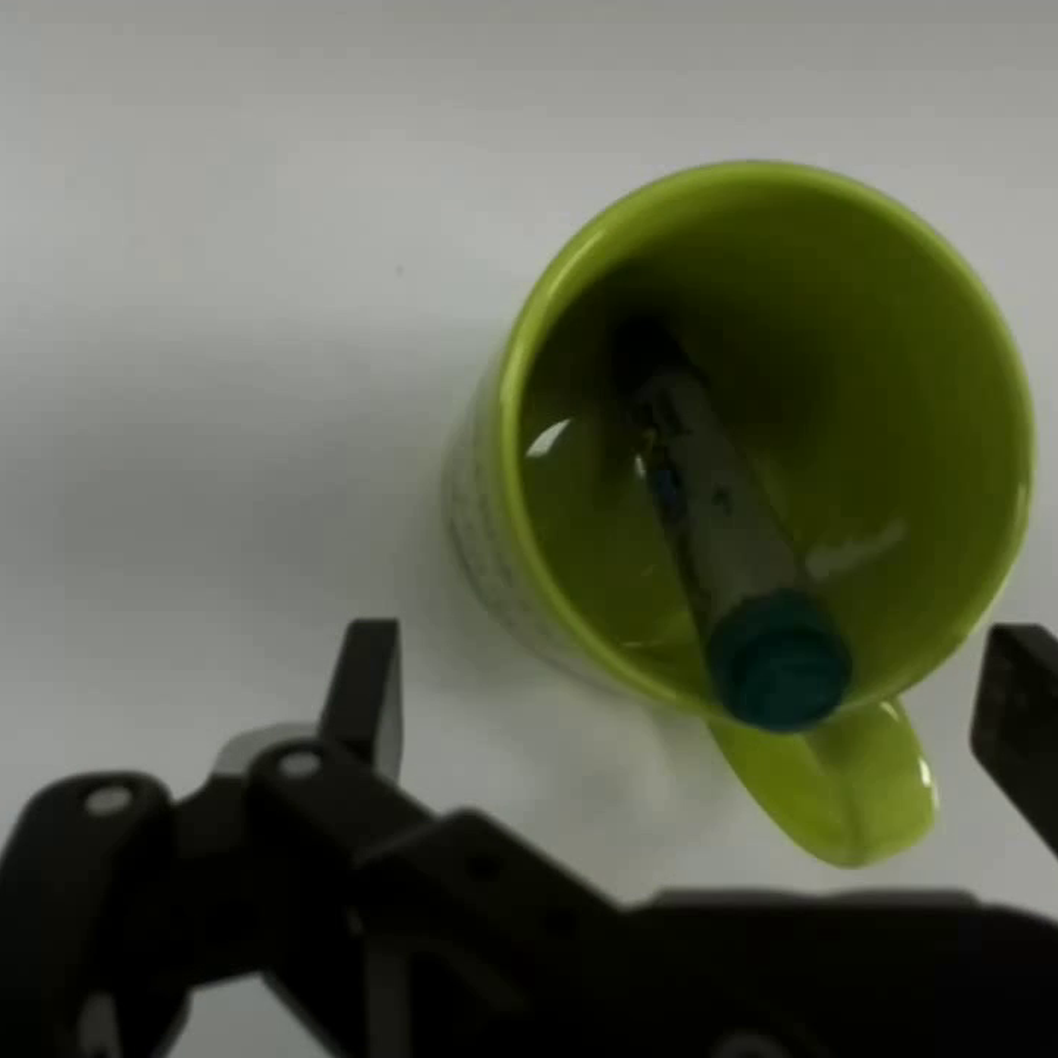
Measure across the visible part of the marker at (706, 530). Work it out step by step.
Physical size ≈ 1.7 cm
Edge pixels: (670, 550), (766, 498)
Apparent size = √((766 − 670)² + (550 − 498)²) = 109 px
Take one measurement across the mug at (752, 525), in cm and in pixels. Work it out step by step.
Physical size ≈ 8.5 cm
Edge pixels: (630, 693), (954, 252)
Apparent size = √((954 − 630)² + (693 − 252)²) = 547 px
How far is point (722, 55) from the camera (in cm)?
26.3
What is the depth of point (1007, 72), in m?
0.273
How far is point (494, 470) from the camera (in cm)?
16.2
